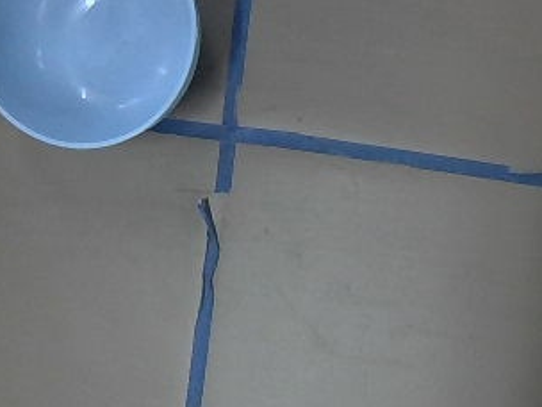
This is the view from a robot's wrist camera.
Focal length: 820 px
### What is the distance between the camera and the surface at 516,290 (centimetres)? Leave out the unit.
50.0

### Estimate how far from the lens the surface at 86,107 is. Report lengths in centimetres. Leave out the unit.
54.4

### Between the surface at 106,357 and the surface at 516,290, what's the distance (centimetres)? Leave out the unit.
27.0

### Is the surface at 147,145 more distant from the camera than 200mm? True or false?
True.

